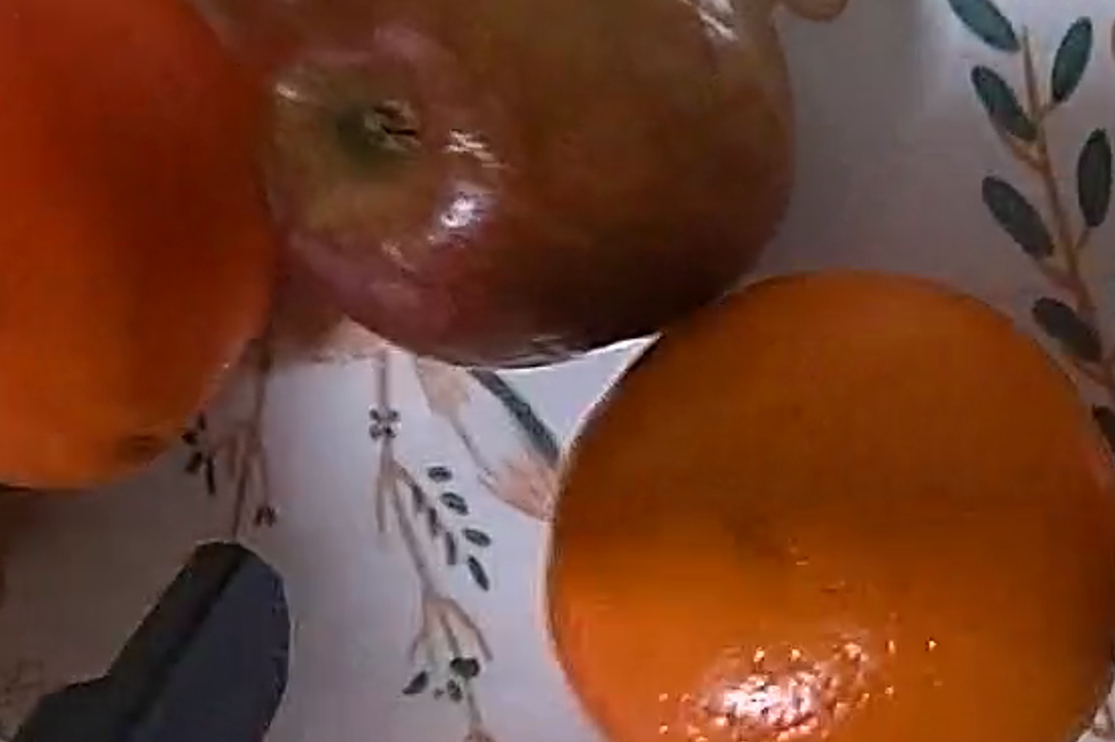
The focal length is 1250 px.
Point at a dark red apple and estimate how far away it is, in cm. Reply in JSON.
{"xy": [527, 134], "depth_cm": 12.1}
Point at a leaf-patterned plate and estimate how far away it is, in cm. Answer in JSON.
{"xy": [1031, 61], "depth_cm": 15.2}
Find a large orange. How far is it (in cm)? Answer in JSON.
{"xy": [35, 224], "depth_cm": 14.2}
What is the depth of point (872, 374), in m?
0.12
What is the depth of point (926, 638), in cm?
10.9
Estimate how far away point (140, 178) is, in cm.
14.8
